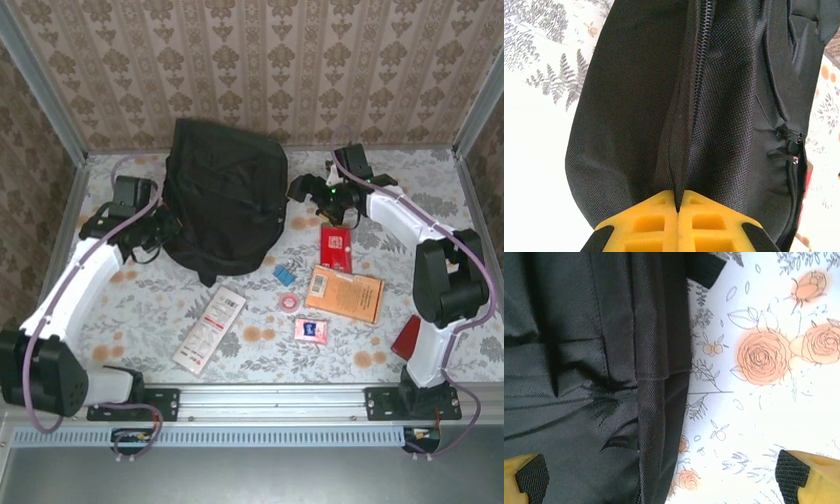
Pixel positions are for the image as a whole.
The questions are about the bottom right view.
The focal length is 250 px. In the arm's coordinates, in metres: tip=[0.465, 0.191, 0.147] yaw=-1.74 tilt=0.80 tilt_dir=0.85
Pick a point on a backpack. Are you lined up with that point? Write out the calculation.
Backpack: pixel (548, 375)
Going straight down, the gripper lands at: (771, 406)
Error right in the picture ~ -0.172 m
Error up in the picture ~ 0.023 m
Picture right, in the arm's axes = (cos(yaw), sin(yaw)) = (cos(-1.74), sin(-1.74)) = (-0.168, -0.986)
Picture up, in the arm's axes = (-sin(yaw), cos(yaw)) = (0.986, -0.168)
Move = error right * picture right + error up * picture up = -0.172 * (-0.168, -0.986) + 0.023 * (0.986, -0.168) = (0.052, 0.166) m
Target = tip + move = (0.465, 0.191) + (0.052, 0.166) = (0.517, 0.357) m
Length of the move = sqrt(0.052**2 + 0.166**2) = 0.174 m
Lined up (within 0.02 m)? 0.174 >= 0.02, so no
